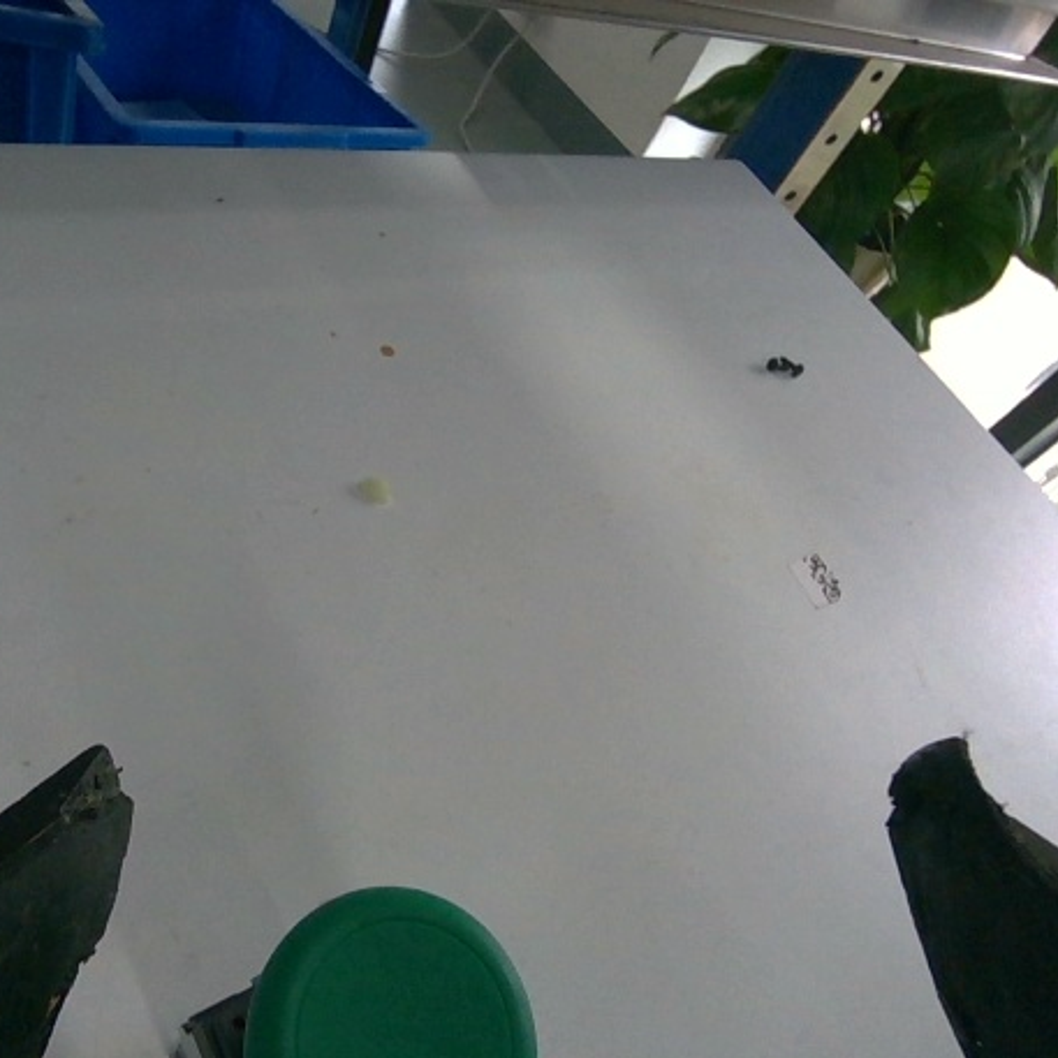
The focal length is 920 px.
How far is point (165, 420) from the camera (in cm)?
26.7
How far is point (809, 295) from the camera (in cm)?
46.7
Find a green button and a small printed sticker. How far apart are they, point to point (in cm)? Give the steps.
Green button: at (387, 1005), depth ≈ 11.1 cm
Small printed sticker: at (818, 579), depth ≈ 33.9 cm
Difference in the image plane ≈ 15.9 cm
Depth difference = 33.9 - 11.1 = 22.8 cm
Distance = √(difference in the image plane² + depth difference²) = √(15.9² + 22.8²) = 27.8 cm
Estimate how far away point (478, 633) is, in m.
0.265
